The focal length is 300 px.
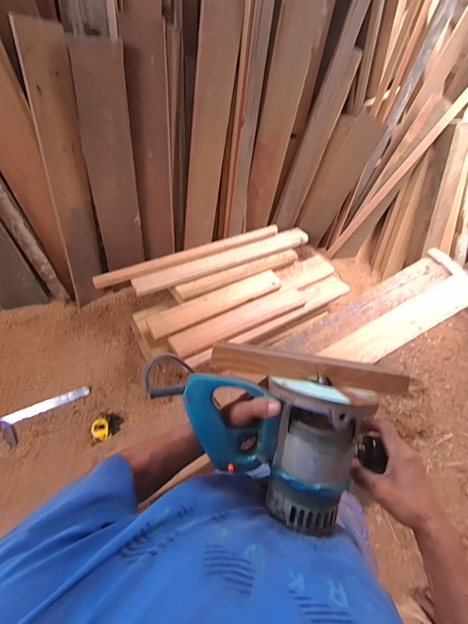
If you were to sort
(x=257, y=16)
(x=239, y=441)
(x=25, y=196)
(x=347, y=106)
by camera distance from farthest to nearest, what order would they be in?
(x=347, y=106) > (x=25, y=196) > (x=257, y=16) > (x=239, y=441)

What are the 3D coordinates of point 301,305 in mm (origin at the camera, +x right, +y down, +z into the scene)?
(245, -24, 1107)

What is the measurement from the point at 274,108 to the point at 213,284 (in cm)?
59.8

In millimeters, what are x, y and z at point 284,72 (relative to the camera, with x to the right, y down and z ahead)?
(150, -709, 897)

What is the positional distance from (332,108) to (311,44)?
22.8cm

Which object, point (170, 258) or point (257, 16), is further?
point (170, 258)

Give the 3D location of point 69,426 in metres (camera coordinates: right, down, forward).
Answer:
(-0.533, 0.373, 0.986)

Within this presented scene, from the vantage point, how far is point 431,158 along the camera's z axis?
1228 millimetres

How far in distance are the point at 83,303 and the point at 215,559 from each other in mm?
1077

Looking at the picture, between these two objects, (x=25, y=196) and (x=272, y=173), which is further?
(x=272, y=173)

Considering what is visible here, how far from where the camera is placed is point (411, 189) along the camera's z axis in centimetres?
131.4

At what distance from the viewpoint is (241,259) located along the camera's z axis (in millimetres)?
1173

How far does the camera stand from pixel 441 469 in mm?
1236

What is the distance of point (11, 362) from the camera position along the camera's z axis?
3.427ft

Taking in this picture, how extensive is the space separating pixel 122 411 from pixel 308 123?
3.890 feet

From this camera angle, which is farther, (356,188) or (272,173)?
(356,188)

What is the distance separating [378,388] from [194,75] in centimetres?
94.1

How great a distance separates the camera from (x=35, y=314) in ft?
3.613

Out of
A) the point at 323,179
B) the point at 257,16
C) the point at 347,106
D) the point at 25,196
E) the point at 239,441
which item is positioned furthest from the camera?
the point at 323,179

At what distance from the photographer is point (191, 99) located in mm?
925

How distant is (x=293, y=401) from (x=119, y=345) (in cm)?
86.4

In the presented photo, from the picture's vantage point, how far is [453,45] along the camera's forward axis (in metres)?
1.047

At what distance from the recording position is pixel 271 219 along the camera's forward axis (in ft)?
4.303
